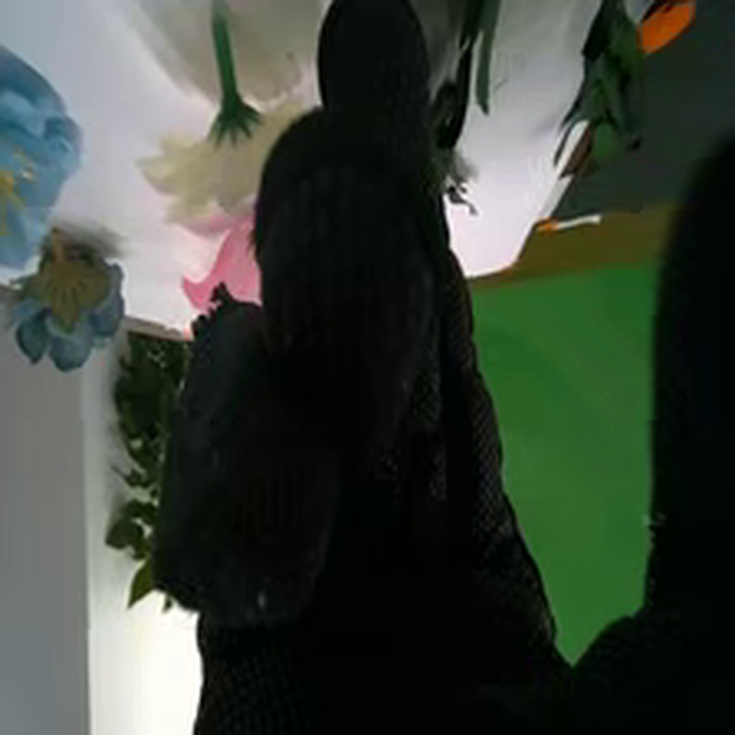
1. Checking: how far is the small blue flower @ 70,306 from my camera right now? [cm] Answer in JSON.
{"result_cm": 16.2}
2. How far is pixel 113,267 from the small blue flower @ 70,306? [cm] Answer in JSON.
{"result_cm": 1.9}
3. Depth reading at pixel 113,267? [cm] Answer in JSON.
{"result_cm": 17.3}
